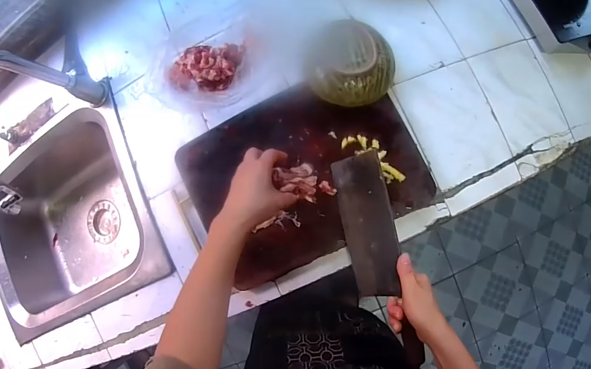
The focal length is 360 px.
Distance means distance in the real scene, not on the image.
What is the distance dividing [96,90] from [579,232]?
67.37 inches

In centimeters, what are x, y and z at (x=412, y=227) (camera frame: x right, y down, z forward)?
(18.5, 6.5, 55.4)

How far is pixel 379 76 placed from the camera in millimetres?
522

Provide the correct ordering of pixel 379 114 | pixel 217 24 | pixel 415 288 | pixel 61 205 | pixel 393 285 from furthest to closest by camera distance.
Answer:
1. pixel 61 205
2. pixel 217 24
3. pixel 379 114
4. pixel 393 285
5. pixel 415 288

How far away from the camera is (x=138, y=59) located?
633 mm

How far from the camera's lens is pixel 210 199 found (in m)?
0.57

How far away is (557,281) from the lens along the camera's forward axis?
1.18 metres

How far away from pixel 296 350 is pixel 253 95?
44.8 cm

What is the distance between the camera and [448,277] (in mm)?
1235

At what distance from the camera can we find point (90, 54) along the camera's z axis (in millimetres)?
637

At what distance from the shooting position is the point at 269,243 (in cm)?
54.8

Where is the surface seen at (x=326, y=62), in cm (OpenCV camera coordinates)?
(4.5, -18.4, 52.4)

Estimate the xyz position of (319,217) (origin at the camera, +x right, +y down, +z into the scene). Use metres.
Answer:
(0.036, 0.049, 0.543)

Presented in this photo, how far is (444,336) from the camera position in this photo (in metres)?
0.40

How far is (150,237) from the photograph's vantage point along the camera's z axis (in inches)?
23.41

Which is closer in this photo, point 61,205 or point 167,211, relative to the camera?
point 167,211

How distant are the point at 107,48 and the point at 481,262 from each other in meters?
1.36

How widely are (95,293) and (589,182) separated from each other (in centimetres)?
174.2

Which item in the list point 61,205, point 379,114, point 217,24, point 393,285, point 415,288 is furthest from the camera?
point 61,205

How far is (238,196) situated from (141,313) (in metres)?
0.33

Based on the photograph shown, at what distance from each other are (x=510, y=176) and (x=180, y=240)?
56.8 cm
